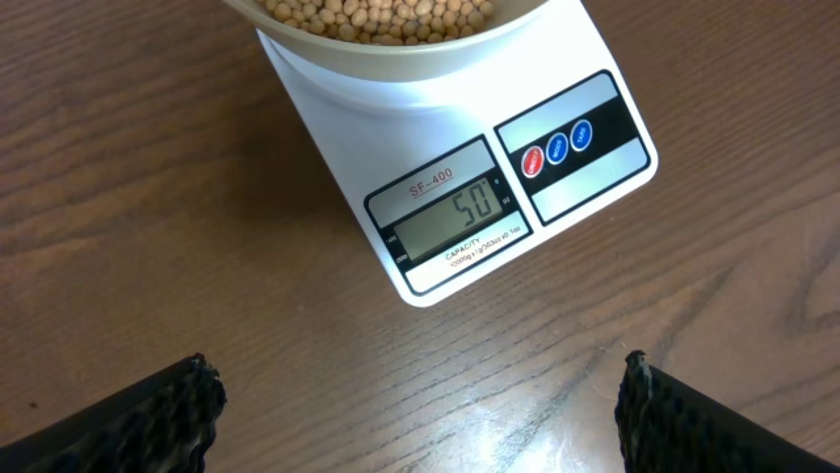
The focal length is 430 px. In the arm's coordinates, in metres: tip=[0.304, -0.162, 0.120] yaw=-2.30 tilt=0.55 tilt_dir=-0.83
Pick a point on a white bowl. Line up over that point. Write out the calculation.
White bowl: at (365, 61)
Going straight down, the gripper lands at: (405, 325)
Offset right in the picture ~ -0.017 m
Offset up in the picture ~ 0.093 m
Picture right, in the arm's axes = (cos(yaw), sin(yaw)) = (cos(-2.30), sin(-2.30)) = (-0.666, -0.746)
Picture up, in the arm's axes = (-sin(yaw), cos(yaw)) = (0.746, -0.666)
Move = offset right * picture right + offset up * picture up = -0.017 * (-0.666, -0.746) + 0.093 * (0.746, -0.666) = (0.081, -0.049) m
Goal = tip + move = (0.304, -0.162) + (0.081, -0.049) = (0.385, -0.211) m
Distance to move = sqrt(0.081**2 + (-0.049)**2) = 0.095 m
Lined up to begin with (within 0.02 m)? 0.095 >= 0.02, so no
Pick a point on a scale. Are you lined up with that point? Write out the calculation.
Scale: at (479, 155)
Going straight down, the gripper lands at: (405, 325)
Offset right in the picture ~ 0.035 m
Offset up in the picture ~ 0.086 m
Picture right, in the arm's axes = (cos(yaw), sin(yaw)) = (cos(-2.30), sin(-2.30)) = (-0.666, -0.746)
Picture up, in the arm's axes = (-sin(yaw), cos(yaw)) = (0.746, -0.666)
Move = offset right * picture right + offset up * picture up = 0.035 * (-0.666, -0.746) + 0.086 * (0.746, -0.666) = (0.041, -0.083) m
Goal = tip + move = (0.304, -0.162) + (0.041, -0.083) = (0.345, -0.245) m
Distance to move = sqrt(0.041**2 + (-0.083)**2) = 0.093 m
Lined up (within 0.02 m)? 0.093 >= 0.02, so no
